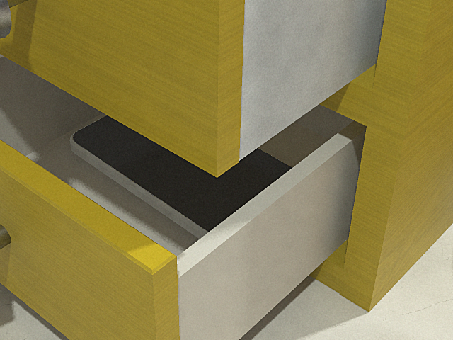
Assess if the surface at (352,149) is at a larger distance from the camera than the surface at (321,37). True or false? True.
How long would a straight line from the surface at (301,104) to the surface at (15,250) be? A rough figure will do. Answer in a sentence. The surface at (301,104) and the surface at (15,250) are 141 millimetres apart.
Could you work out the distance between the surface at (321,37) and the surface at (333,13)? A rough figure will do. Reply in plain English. Straight-line distance, the surface at (321,37) to the surface at (333,13): 10 millimetres.
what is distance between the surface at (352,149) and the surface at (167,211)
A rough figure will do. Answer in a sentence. From the surface at (352,149) to the surface at (167,211) it is 105 millimetres.
